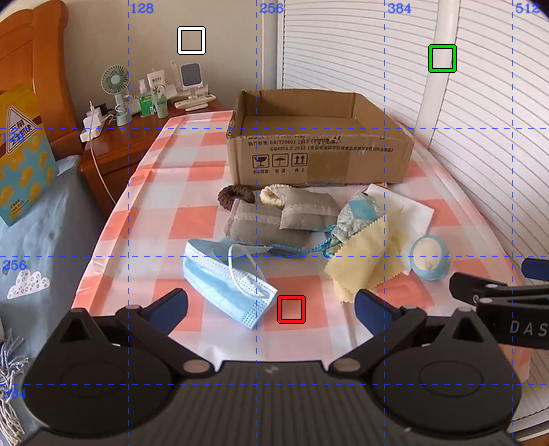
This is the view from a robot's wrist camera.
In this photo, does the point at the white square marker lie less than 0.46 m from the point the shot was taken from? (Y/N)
N

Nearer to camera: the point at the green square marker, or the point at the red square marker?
point at the red square marker

